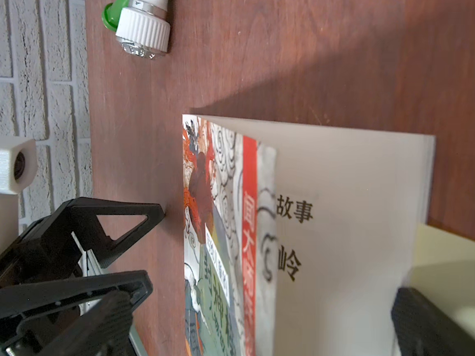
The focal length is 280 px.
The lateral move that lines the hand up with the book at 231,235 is 1.4 centimetres to the left.
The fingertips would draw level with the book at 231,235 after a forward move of 2.3 centimetres.
